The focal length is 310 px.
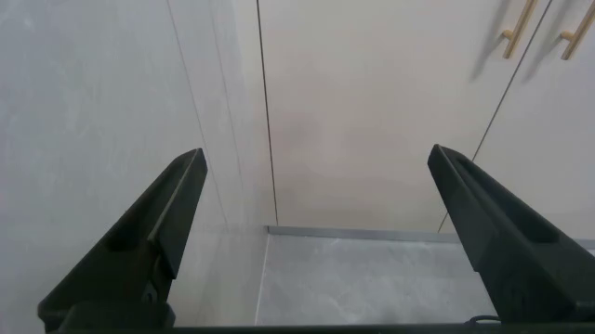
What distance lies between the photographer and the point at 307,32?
1.446ft

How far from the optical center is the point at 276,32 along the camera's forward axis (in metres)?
0.441

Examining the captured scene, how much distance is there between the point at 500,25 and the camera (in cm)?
42.4

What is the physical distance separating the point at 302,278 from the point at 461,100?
1.613 feet

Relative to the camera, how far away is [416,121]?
0.540 m

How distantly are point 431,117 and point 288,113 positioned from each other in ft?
0.833

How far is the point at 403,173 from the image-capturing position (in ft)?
2.072

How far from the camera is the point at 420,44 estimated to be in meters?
0.447

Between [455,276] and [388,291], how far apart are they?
16.4cm

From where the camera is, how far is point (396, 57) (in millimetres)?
462

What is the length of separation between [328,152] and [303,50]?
0.682 ft

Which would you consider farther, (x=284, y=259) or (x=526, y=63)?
(x=284, y=259)

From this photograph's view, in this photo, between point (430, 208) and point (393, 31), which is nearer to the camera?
point (393, 31)

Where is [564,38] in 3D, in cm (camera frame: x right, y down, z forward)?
(38.8, -19.2, 43.2)

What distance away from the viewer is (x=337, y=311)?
25.56 inches

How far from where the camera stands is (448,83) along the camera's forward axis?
0.487 meters

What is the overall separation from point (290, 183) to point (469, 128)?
36.3 centimetres

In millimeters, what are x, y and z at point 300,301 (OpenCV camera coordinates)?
(8, 288, 666)

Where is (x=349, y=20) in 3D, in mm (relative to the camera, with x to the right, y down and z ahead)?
(74, -215, 429)

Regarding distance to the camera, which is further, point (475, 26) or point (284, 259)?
point (284, 259)

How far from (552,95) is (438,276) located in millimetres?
431
